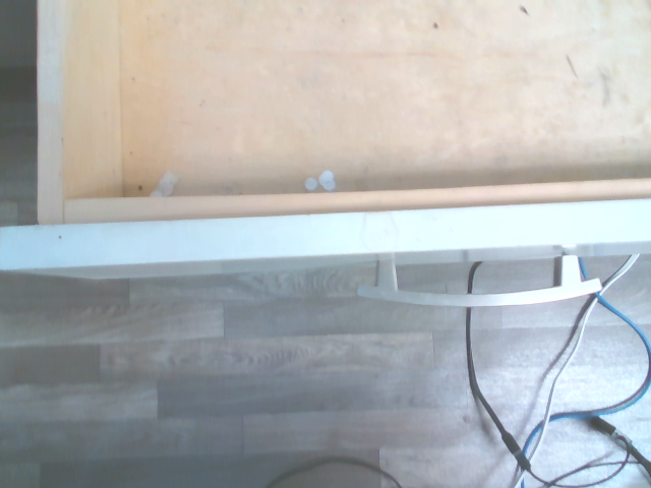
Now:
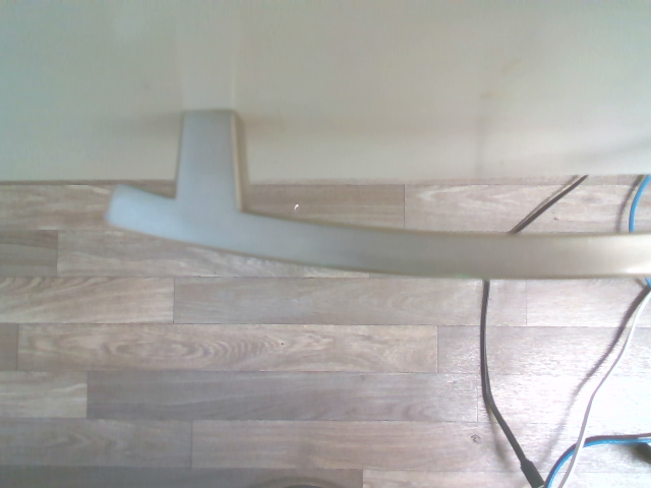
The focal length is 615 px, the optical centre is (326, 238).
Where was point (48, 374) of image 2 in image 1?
[125, 384]
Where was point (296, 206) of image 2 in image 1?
hidden
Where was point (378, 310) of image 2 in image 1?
[386, 321]
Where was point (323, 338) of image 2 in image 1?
[344, 345]
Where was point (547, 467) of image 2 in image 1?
[523, 438]
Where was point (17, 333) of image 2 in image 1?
[99, 352]
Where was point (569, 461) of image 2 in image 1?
[538, 433]
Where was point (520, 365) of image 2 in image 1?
[498, 360]
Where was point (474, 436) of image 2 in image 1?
[465, 417]
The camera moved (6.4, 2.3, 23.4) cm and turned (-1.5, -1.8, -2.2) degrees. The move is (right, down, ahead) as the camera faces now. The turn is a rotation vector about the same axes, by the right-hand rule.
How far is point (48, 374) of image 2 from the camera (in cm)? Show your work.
Same point in image 1: (125, 384)
Lens distortion: small
With the camera's turn undone = (125, 384) rotated by (1.5, 1.8, 2.2) degrees = (142, 358)
Shift in x = 142 − 48 = 94 px
Pixels from centre = 142 − 326 = -184 px
Depth = (focal length × move right − pixels from centre × move ahead) ÷ shift = (615 × 6.4 − (-184) × 23.4) ÷ 94 = (3936 − (-4305.6)) ÷ 94 = 8241.6 ÷ 94 = 87.7 cm
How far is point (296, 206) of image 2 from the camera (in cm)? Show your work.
Same point in image 1: hidden, so can't triangulate
Estimated depth ≈ 88.1 cm
